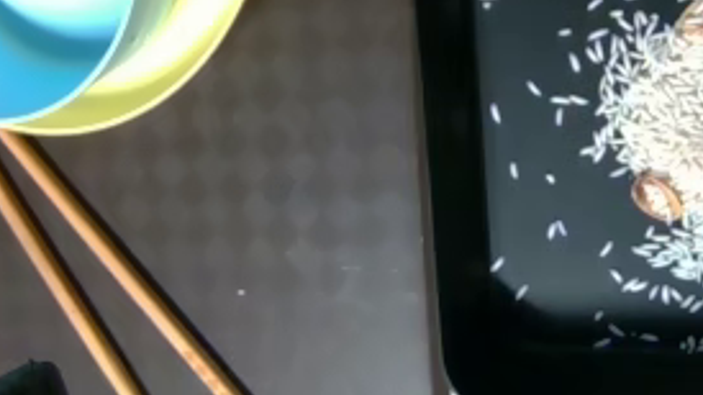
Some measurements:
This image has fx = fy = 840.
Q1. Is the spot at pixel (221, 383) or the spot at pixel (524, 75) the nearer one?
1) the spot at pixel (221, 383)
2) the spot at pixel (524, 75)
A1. 2

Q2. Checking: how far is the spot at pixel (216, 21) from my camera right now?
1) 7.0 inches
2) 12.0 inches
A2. 2

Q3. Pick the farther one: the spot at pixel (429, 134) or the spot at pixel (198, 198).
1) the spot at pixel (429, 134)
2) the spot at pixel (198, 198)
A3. 2

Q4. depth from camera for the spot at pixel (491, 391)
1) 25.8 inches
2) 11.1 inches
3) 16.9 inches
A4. 2

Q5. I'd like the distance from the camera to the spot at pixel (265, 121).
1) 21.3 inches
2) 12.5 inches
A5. 2

